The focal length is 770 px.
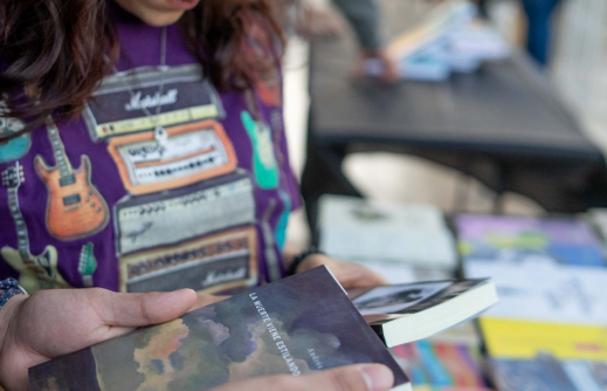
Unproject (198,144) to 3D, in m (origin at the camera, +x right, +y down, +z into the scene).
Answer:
(-0.14, -0.07, 1.04)

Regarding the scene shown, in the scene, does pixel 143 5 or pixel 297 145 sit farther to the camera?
pixel 297 145

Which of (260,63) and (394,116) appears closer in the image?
(260,63)

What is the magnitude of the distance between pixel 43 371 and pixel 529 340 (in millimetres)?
959

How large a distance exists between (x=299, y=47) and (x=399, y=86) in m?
3.79

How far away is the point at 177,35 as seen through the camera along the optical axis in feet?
3.60

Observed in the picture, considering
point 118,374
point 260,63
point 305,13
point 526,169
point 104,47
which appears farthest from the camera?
point 526,169

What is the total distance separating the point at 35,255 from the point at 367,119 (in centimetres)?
137

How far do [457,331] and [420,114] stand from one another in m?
0.90

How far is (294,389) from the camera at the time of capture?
604 mm

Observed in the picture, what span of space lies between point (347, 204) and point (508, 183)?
1.88 ft

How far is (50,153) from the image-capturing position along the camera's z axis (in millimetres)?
930

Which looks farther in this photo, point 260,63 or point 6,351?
point 260,63

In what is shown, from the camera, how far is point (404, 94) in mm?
2394

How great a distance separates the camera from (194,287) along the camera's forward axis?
3.41ft

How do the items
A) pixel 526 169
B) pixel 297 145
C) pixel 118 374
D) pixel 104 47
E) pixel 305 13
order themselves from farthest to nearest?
pixel 297 145 > pixel 526 169 > pixel 305 13 > pixel 104 47 > pixel 118 374

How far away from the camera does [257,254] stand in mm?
1100

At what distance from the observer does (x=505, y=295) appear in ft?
5.18

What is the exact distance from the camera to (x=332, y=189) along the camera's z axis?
2153 mm

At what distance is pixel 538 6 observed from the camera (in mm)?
5240

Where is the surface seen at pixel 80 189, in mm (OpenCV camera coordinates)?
(-279, -8, 938)

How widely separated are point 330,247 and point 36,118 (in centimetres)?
91

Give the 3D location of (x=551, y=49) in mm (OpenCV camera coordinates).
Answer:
(1724, -1020, 5596)
